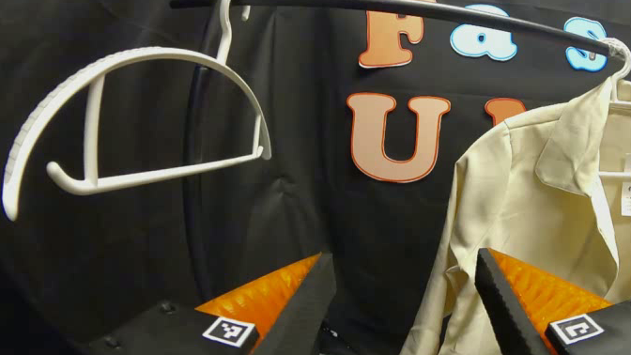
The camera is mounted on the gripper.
### Looking at this photo, what's the depth of the surface at (435,125)?
81.4 cm

### What's the depth of the surface at (587,260) in this frame?
24.7 cm

### Could you figure out which of the surface at (522,216) and the surface at (278,126) is farther away?
the surface at (278,126)

### Which sits further from the lens, the surface at (515,200) or the surface at (457,328)?
the surface at (457,328)

### Distance of the surface at (224,47) from the lens?
21.9 cm

### how far between the surface at (457,328) and the surface at (515,200)
24.0 cm

